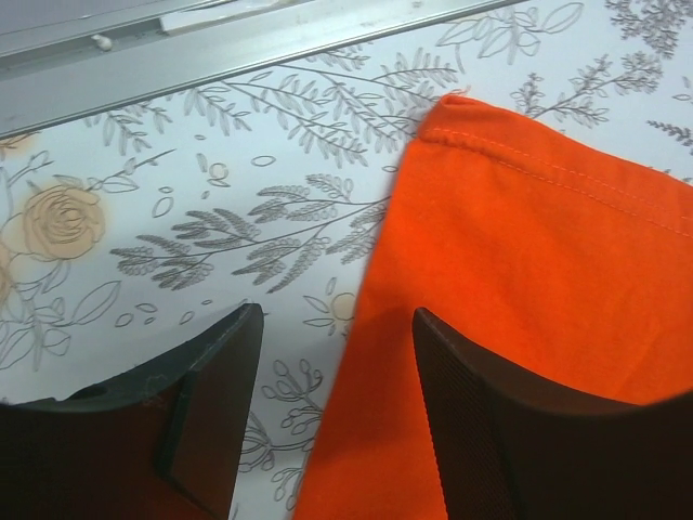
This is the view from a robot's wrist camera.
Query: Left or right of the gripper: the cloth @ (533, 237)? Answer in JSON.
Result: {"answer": "right"}
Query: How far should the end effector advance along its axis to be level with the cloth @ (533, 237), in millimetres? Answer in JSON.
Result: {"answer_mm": 30}
